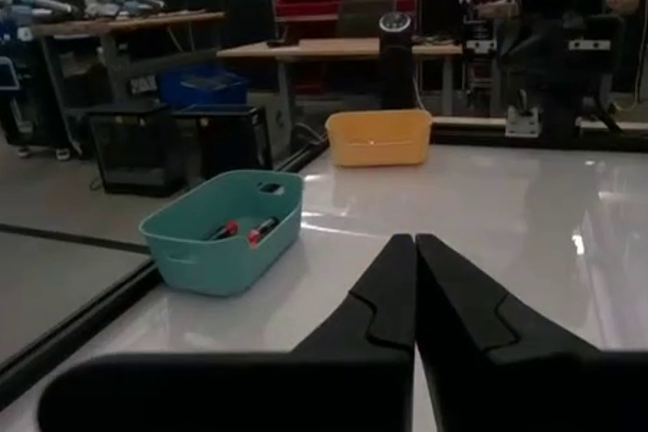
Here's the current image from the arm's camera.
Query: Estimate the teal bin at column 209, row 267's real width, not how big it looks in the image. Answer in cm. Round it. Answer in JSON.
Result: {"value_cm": 16}
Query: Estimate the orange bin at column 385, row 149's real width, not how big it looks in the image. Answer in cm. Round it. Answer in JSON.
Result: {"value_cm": 15}
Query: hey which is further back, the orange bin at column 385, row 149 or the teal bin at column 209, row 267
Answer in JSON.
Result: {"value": "orange bin"}
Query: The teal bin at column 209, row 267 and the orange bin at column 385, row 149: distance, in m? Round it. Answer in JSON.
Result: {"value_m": 0.36}
